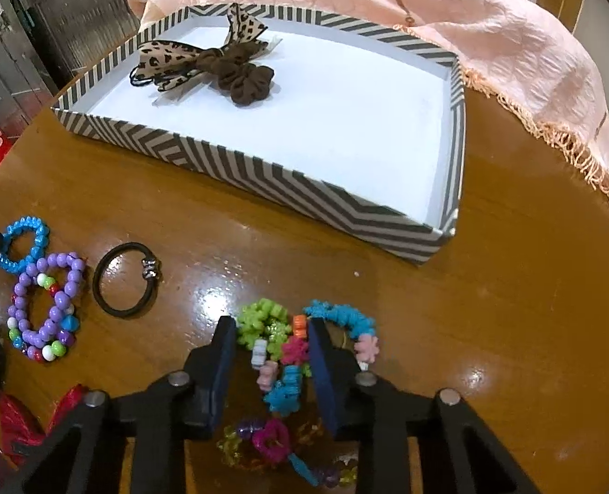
Prompt: Measure how far the surface at x=167, y=102 and the surface at x=246, y=19 are from each other.
Response: About 12.4 centimetres.

Prompt: For the surface at x=371, y=394 and the surface at x=83, y=126, whose distance to the camera is larger?
Response: The surface at x=83, y=126 is further.

Prompt: The surface at x=371, y=394 to the surface at x=241, y=439, how far?
Response: Around 6.8 centimetres.

Prompt: Which one is closer up, the surface at x=156, y=177 or the surface at x=241, y=439?
Response: The surface at x=241, y=439 is nearer the lens.

Prompt: how far away is the surface at x=246, y=19 from the camera in this shot
Response: Somewhere near 21.2 centimetres.

Prompt: Tell me if the surface at x=167, y=102 is farther away than the surface at x=116, y=123. (yes/no)
Response: yes

Prompt: Kindly provide the distance between the surface at x=156, y=177 and the surface at x=116, y=123.
Response: It's about 4.8 centimetres.

